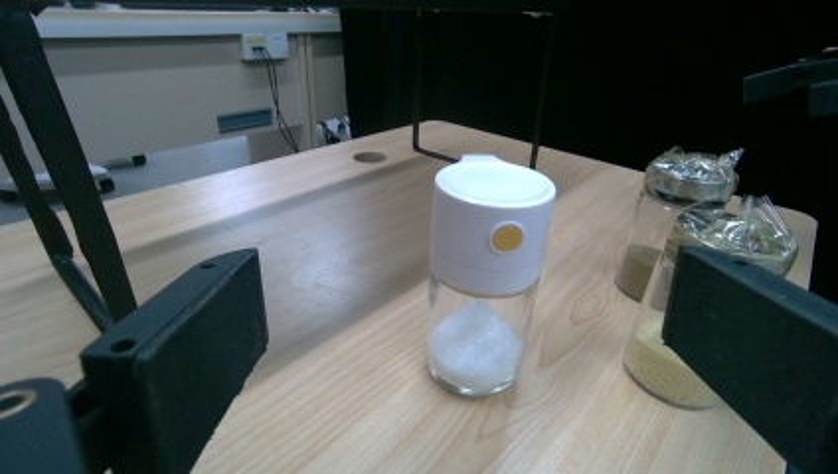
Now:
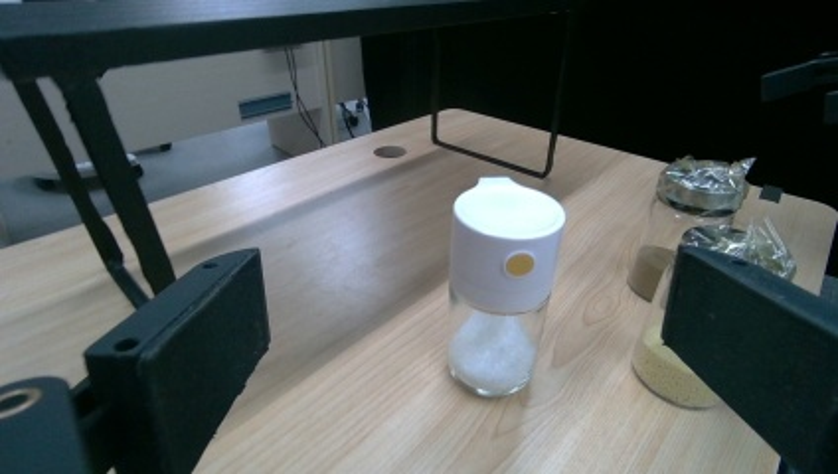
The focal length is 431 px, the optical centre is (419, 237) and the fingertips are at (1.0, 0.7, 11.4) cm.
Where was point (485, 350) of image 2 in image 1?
[468, 345]
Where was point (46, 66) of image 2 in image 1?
out of view
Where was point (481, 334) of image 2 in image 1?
[463, 328]
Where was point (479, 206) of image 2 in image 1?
[463, 177]
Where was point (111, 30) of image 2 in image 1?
out of view
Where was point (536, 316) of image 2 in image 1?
[523, 305]
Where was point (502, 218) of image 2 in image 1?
[488, 187]
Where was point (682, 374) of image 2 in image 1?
[678, 372]
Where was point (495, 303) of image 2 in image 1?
[479, 284]
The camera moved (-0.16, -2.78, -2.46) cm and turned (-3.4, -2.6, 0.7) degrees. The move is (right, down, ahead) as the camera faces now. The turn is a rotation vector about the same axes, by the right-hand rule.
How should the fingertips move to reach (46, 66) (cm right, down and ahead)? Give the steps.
In image 1: out of view, so can't triangulate
Estimated depth: about 18.3 cm
Right of the camera: about -16.0 cm
Down from the camera: about -7.4 cm
Offset = (right, down, depth) - fingertips = (-16.0, -7.4, 18.3) - (1.0, 0.7, 11.4) = (-17.0, -8.1, 6.9) cm
If I closed now, would that point be between the fingertips? no
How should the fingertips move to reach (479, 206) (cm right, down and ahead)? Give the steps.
In image 1: (463, 177)
Lens distortion: small
Without the rotation = (463, 177) rotated by (3.4, 2.6, -0.7) degrees = (483, 150)
Shift in y = 150 - 206 = -56 px
Pixels from centre = 150 - 237 = -87 px
Depth = (focal length * move down - pixels from centre * move ahead) / shift = (431 * (-2.78) - (-87) * (-2.46)) / (-56) = (-1198.18 - 214.02) / (-56) = -1412.2 / (-56) = 25.2 cm
Right of the camera = (x - centre x) * depth / focal length = (479 - 419) * 25.2 / 431 = 3.5 cm
Down from the camera = (y - centre y) * depth / focal length = (206 - 237) * 25.2 / 431 = -1.8 cm
Offset = (right, down, depth) - fingertips = (3.5, -1.8, 25.2) - (1.0, 0.7, 11.4) = (2.5, -2.5, 13.8) cm
If I closed now, would that point be between the fingertips? no
